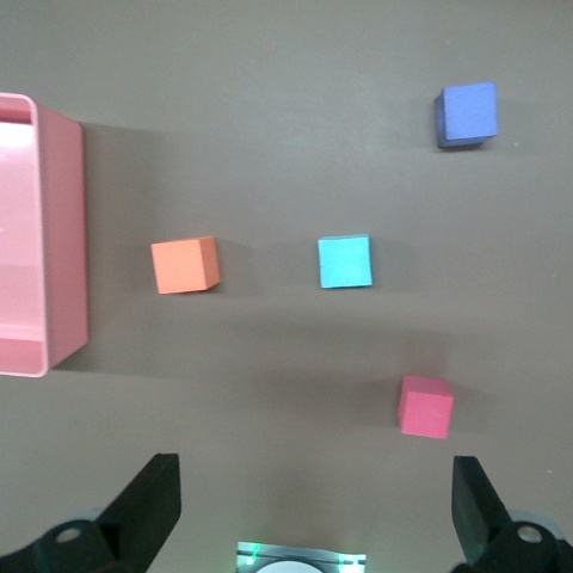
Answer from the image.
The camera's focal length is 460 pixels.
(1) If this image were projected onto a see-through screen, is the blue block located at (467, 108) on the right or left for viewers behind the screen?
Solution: left
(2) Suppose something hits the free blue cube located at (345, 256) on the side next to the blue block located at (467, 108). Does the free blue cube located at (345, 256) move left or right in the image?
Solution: left
